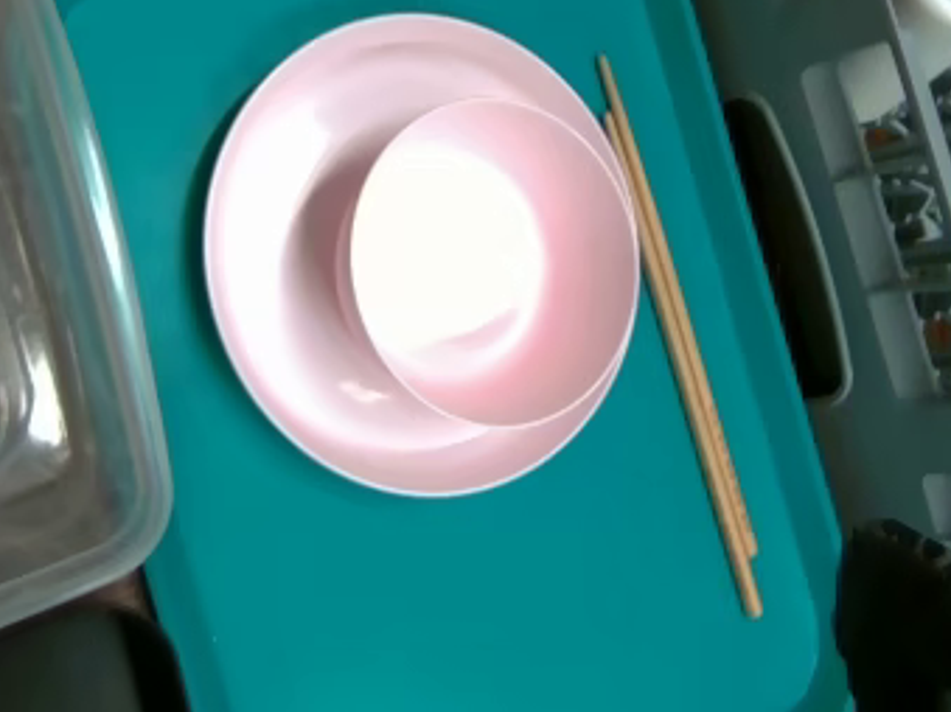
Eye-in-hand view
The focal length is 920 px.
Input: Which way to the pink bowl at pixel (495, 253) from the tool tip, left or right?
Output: right
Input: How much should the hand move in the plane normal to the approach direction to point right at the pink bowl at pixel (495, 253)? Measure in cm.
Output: right by 3.7; down by 10.2
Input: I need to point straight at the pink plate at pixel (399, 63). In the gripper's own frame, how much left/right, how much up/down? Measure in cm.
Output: left by 0.3; down by 2.8
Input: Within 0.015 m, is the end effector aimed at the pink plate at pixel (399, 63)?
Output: no
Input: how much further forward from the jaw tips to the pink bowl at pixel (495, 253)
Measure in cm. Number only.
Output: 26.4
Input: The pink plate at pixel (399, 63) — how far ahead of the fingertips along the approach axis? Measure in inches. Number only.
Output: 11.2
